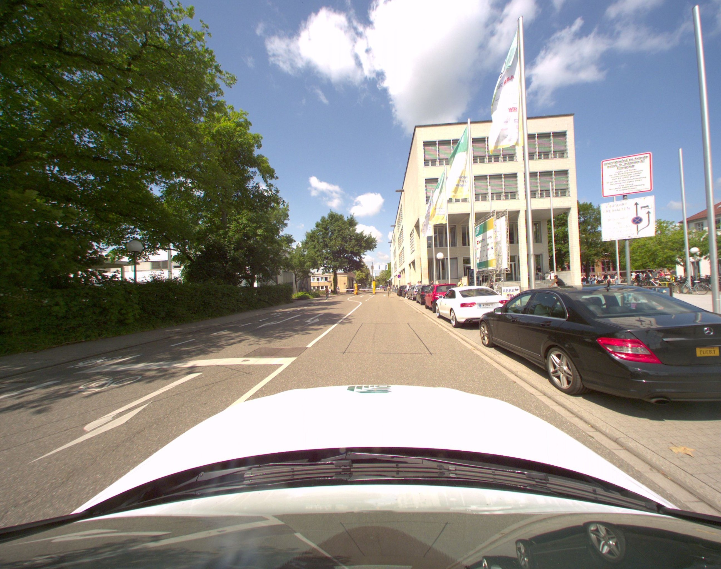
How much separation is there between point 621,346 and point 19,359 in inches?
513

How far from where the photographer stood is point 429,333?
8.63 meters

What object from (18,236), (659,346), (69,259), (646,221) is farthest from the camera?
(646,221)

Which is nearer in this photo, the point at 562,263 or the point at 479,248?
the point at 479,248

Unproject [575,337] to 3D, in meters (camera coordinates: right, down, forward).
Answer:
(2.72, 0.71, 3.50)

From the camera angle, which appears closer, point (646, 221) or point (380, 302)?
point (380, 302)

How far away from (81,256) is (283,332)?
23.9ft

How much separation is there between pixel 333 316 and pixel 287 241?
65.7 ft

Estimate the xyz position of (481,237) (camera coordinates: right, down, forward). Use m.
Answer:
(7.53, -2.93, 17.47)

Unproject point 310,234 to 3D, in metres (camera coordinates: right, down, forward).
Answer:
(-11.85, -10.46, 58.43)

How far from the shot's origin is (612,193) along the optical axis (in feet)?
17.7

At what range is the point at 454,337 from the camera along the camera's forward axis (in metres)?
8.05

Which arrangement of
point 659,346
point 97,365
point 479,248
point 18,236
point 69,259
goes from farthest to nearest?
point 479,248 → point 69,259 → point 18,236 → point 97,365 → point 659,346

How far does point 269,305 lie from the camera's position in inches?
960

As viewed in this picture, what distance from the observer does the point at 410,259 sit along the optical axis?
135ft

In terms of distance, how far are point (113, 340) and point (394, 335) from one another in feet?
34.4

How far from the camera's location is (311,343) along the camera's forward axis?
735cm

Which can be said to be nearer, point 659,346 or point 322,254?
point 659,346

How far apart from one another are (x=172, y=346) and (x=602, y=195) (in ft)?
39.4

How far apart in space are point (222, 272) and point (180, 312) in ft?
17.7

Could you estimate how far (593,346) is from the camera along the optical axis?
314 centimetres

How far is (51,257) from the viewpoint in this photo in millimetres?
8426

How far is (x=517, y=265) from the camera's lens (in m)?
35.0
